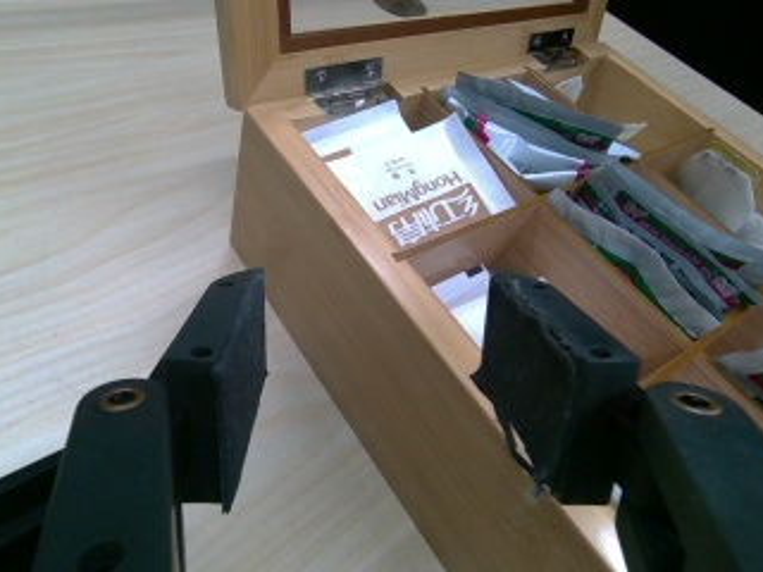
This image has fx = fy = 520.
From this photo, how wide is the hinge at pixel x=346, y=84? A rough figure will do.
roughly 2 centimeters
What's the 3D distance the hinge at pixel x=346, y=84 to the lid at pixel x=282, y=36? A rough figure will do.
Straight line: 3 centimeters.
From where this photo was taken, how far away is the hinge at pixel x=346, y=84? A rough figure will do.
Around 21 centimeters.
